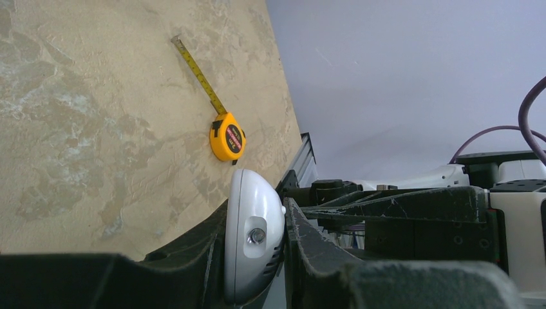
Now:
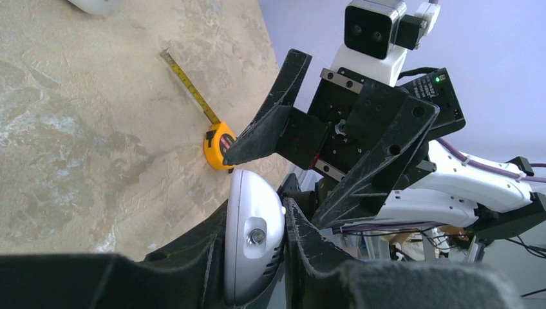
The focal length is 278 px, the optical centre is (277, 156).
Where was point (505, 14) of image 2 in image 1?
[506, 21]
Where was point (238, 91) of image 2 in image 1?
[243, 84]
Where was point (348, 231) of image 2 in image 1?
[343, 231]
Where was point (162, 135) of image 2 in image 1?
[170, 121]
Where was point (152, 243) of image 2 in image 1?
[158, 228]
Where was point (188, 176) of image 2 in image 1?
[194, 164]
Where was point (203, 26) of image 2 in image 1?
[212, 16]
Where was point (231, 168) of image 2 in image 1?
[235, 159]
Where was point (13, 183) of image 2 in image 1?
[25, 157]
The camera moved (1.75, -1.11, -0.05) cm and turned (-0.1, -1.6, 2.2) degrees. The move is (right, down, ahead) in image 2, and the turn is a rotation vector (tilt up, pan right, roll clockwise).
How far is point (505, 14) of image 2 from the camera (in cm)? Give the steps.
In image 1: (506, 21)
Lens distortion: small
Corrected for the turn = (506, 21) rotated by (0.1, 1.6, -2.2) degrees = (514, 8)
Parallax in x = 514 − 505 = 9 px, too small to triangulate
Depth ≈ 55.8 cm
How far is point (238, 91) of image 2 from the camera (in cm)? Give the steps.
In image 1: (243, 84)
Lens distortion: small
Corrected for the turn = (243, 84) rotated by (0.1, 1.6, -2.2) degrees = (248, 85)
Parallax in x = 248 − 238 = 10 px
Pixels from centre = 248 − 277 = -29 px
Depth = (focal length × move right − pixels from centre × move ahead) ÷ parallax = (278 × 1.75 − (-29) × (-0.05)) ÷ 10 = (486.5 − 1.45) ÷ 10 = 485.05 ÷ 10 = 48.5 cm
